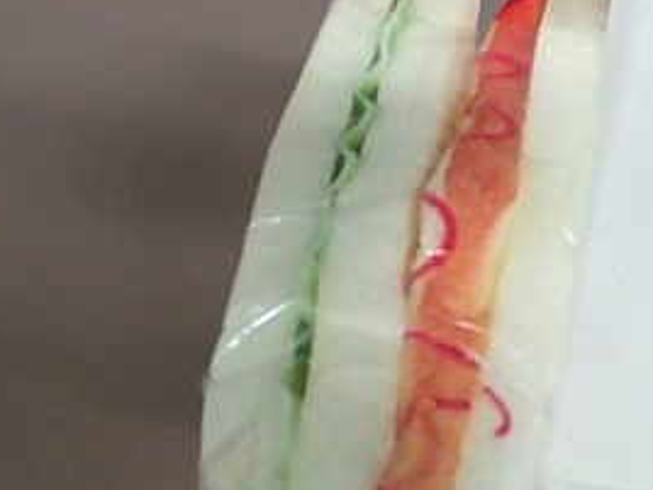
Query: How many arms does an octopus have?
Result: Eight arms
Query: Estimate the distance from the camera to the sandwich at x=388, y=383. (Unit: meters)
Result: 0.118 meters
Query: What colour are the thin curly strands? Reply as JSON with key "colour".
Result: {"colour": "red"}
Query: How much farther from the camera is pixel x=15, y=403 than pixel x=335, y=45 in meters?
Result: 0.269 meters
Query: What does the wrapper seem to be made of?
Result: It seems to be made of clear plastic film.
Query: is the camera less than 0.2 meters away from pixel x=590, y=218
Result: No
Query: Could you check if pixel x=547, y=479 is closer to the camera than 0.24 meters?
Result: No
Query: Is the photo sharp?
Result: No, it looks somewhat soft and blurry, with little fine detail.
